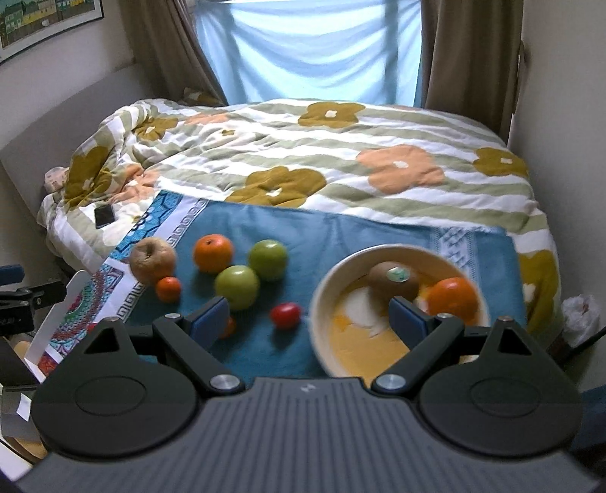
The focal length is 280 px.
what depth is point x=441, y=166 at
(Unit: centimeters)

83 centimeters

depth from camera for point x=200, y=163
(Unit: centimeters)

100 centimeters

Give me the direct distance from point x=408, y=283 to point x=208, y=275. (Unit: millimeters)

264 millimeters

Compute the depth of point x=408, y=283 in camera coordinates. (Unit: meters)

0.29 meters

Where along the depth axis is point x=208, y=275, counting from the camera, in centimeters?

38 centimeters

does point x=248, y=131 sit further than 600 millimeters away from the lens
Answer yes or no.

Yes

